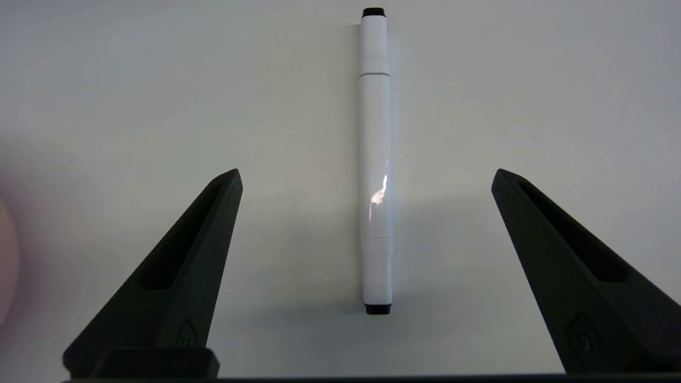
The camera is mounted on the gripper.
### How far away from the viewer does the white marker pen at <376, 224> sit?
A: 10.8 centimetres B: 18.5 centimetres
B

